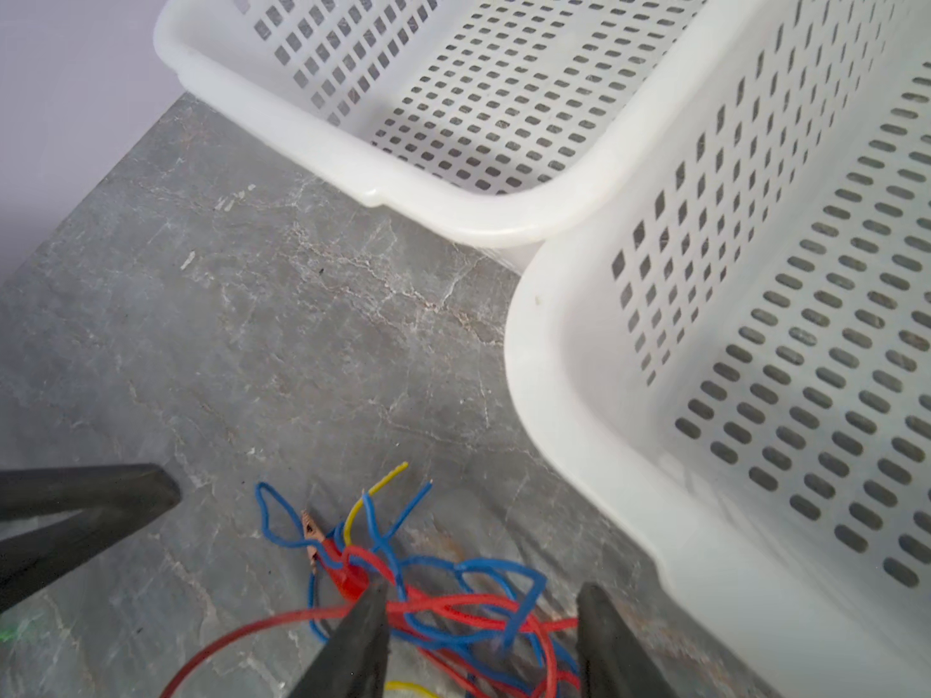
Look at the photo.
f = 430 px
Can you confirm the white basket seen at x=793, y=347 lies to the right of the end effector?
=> yep
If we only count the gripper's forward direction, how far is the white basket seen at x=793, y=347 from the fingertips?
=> about 3.9in
